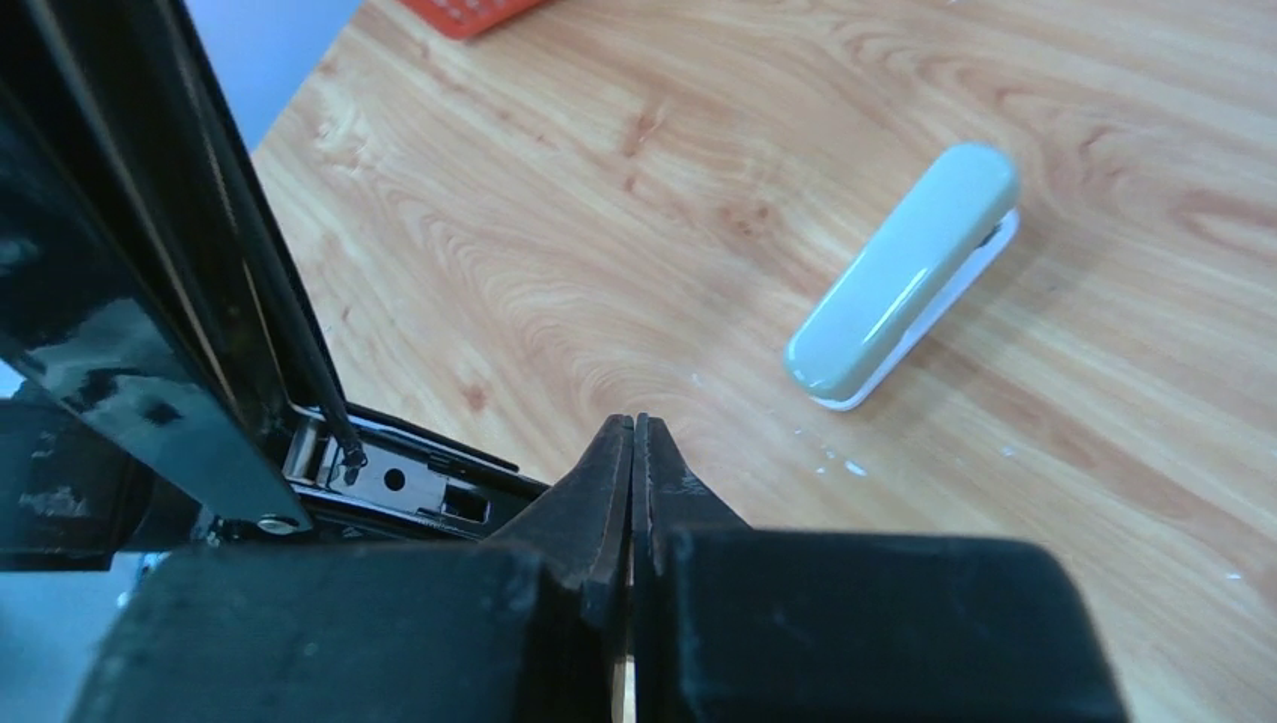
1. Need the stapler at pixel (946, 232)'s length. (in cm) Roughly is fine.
10
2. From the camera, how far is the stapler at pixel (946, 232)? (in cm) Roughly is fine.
22
